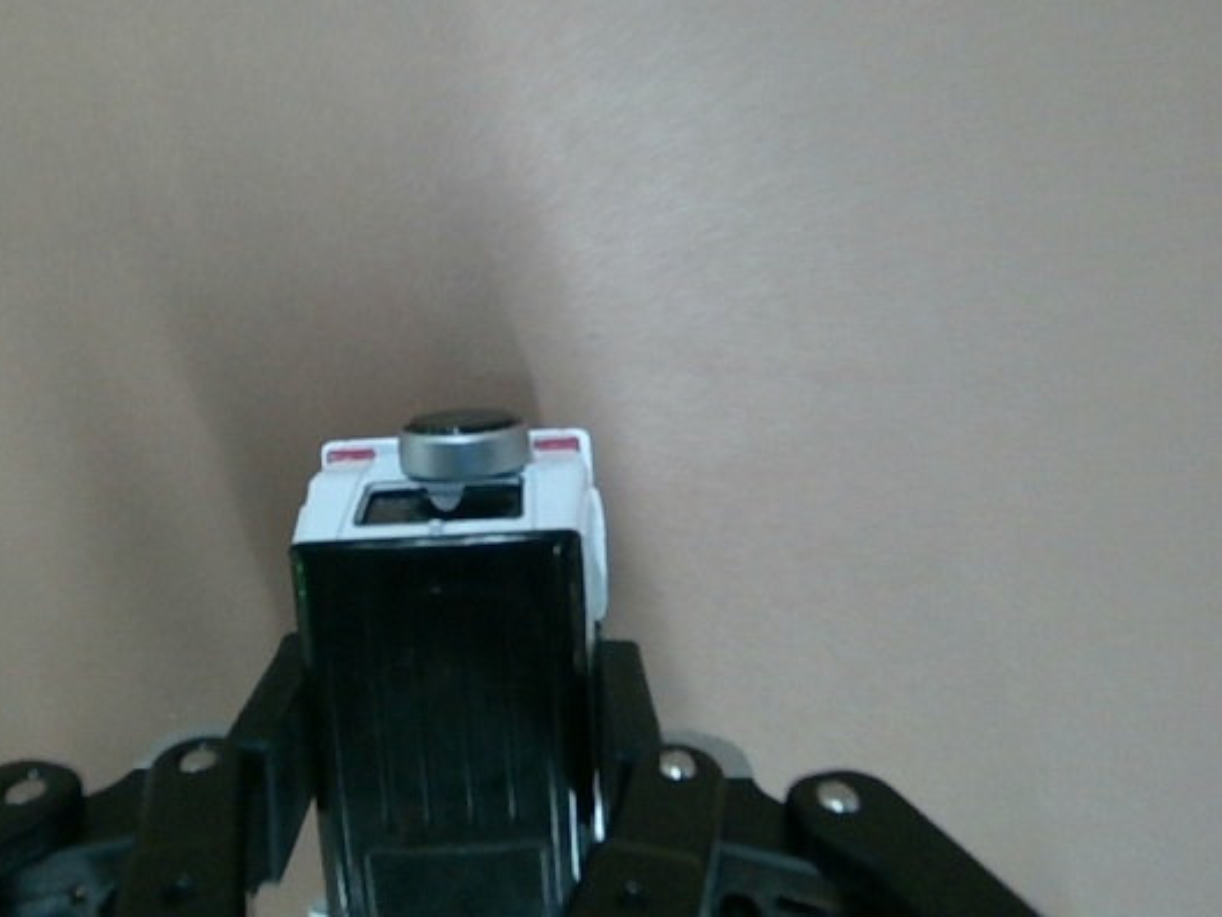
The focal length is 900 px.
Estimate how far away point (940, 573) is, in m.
0.206
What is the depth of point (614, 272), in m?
0.199
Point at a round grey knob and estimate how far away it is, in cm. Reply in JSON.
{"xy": [466, 443], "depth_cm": 14.7}
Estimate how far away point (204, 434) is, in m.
0.200
